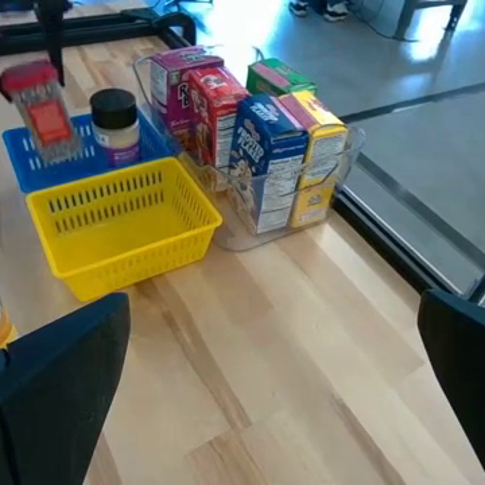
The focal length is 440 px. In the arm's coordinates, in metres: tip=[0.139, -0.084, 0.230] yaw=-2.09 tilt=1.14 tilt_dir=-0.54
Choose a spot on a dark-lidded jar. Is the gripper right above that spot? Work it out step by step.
Dark-lidded jar: pixel (113, 120)
Going straight down, the gripper lands: below the picture
Gap right in the picture ≈ -0.130 m
Gap up in the picture ≈ 0.315 m
Picture right, in the arm's axes = (cos(yaw), sin(yaw)) = (cos(-2.09), sin(-2.09)) = (-0.496, -0.868)
Picture up, in the arm's axes = (-sin(yaw), cos(yaw)) = (0.868, -0.496)
Move = gap right × picture right + gap up × picture up = -0.130 × (-0.496, -0.868) + 0.315 × (0.868, -0.496) = (0.338, -0.043) m
Target = tip + move = (0.139, -0.084) + (0.338, -0.043) = (0.477, -0.127) m
Distance to move = √(0.338² + (-0.043)²) = 0.341 m
Lined up (within 0.02 m)? 0.341 ≥ 0.02, so no
